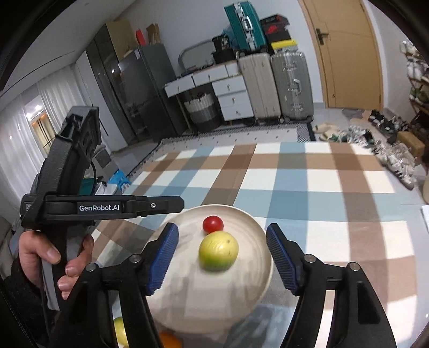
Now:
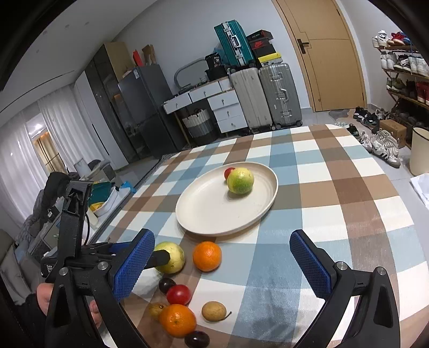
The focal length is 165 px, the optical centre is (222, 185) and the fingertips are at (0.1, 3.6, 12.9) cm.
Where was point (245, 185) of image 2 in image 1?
[223, 265]
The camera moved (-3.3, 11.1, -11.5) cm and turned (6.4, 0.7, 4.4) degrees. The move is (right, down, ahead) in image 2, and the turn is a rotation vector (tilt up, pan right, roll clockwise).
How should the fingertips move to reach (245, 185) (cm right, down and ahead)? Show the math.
Match in image 1: (223, 265)
Lens distortion: small
Corrected for the turn = (223, 265) rotated by (-6.4, -0.7, -4.4) degrees = (228, 289)
Shift in y = 289 - 185 = 104 px
Pixels from centre = 289 - 185 = 104 px
Depth = (focal length × move down - pixels from centre × move ahead) / shift = (165 × 11.1 - 104 × (-11.5)) / 104 = (1831.5 - (-1196)) / 104 = 3027.5 / 104 = 29.1 cm
Right of the camera = (x - centre x) × depth / focal length = (245 - 222) × 29.1 / 165 = 4.1 cm
Down from the camera = (y - centre y) × depth / focal length = (185 - 185) × 29.1 / 165 = 0.0 cm
From the fingertips = (right, down, depth) - fingertips = (4.1, 0.0, 29.1) - (0.1, 3.6, 12.9) = (4.0, -3.6, 16.2) cm
Between the fingers? no
